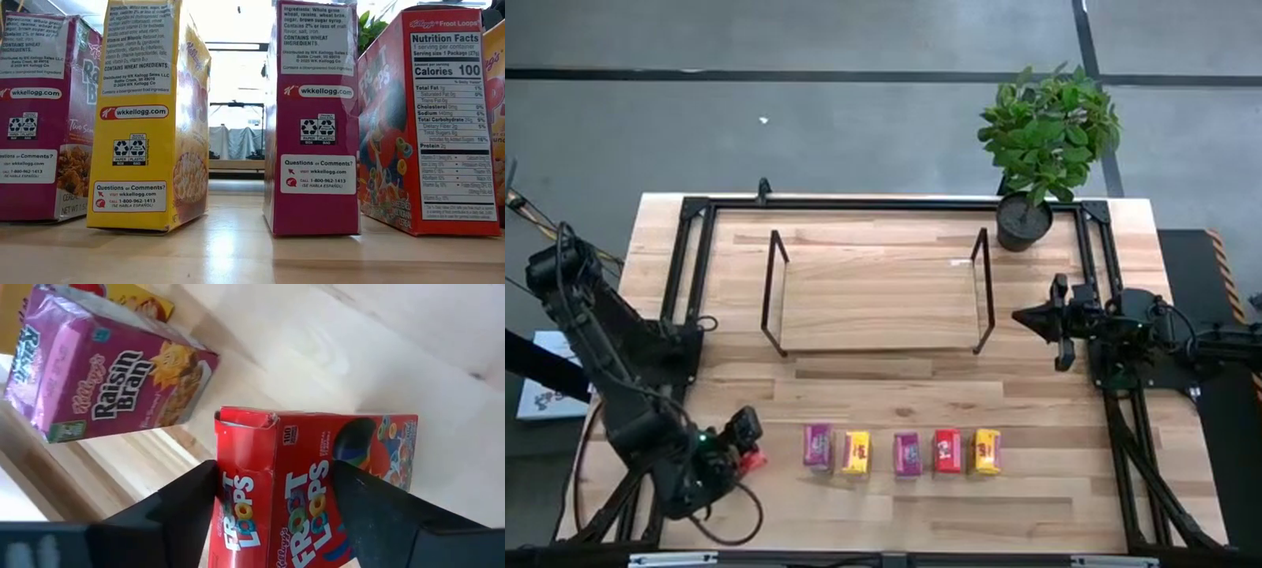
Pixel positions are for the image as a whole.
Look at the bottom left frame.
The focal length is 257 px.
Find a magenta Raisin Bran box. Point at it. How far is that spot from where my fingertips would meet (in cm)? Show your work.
Where the fingertips would meet: pixel (278, 473), depth ≈ 11.0 cm
Magenta Raisin Bran box: pixel (110, 371), depth ≈ 13.6 cm
Ahead = object depth - fingertip depth = 13.6 - 11.0 = 2.6 cm
Right of the fingertips ≈ -8.7 cm
Down from the fingertips ≈ -5.0 cm
Distance = √(ahead² + right² + down²) = √(2.6² + (-8.7)² + (-5.0)²) = 10.4 cm
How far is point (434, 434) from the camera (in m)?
0.174
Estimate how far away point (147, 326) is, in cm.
15.8
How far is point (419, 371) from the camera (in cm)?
17.5
